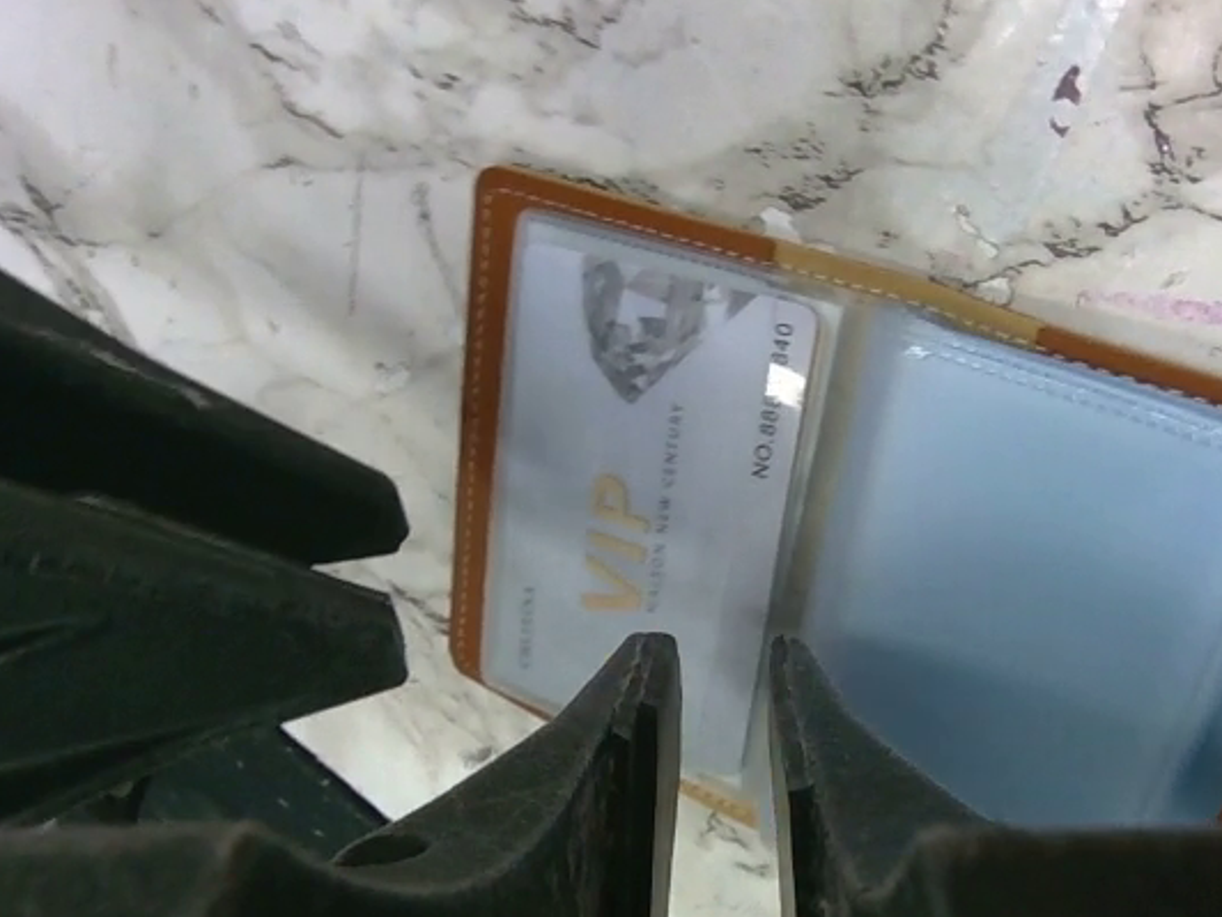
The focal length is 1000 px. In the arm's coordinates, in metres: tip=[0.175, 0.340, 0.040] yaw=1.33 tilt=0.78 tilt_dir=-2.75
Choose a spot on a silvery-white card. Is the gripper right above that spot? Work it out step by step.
Silvery-white card: at (660, 350)
Where the gripper would land: (782, 619)
Offset right in the image ≈ -0.021 m
Offset up in the image ≈ 0.043 m
Image right, in the arm's axes = (cos(yaw), sin(yaw)) = (cos(1.33), sin(1.33)) = (0.238, 0.971)
Image up, in the arm's axes = (-sin(yaw), cos(yaw)) = (-0.971, 0.238)
Move = offset right · image right + offset up · image up = -0.021 · (0.238, 0.971) + 0.043 · (-0.971, 0.238) = (-0.047, -0.010) m
Target = tip + move = (0.175, 0.340) + (-0.047, -0.010) = (0.128, 0.330) m
Length of the move = √((-0.047)² + (-0.010)²) = 0.048 m
Lined up (within 0.02 m)? 0.048 ≥ 0.02, so no
